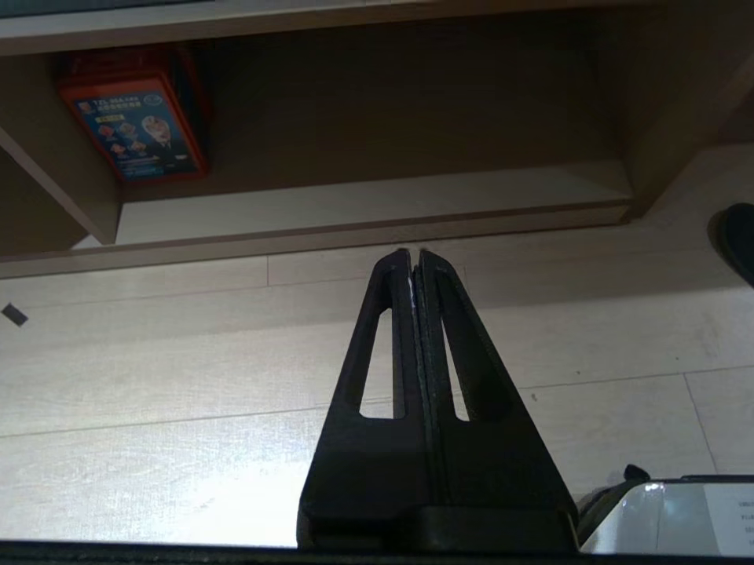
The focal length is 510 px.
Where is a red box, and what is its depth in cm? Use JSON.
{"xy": [130, 89], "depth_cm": 62.8}
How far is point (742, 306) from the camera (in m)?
0.762
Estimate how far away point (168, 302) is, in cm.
77.9
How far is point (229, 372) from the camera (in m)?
0.733
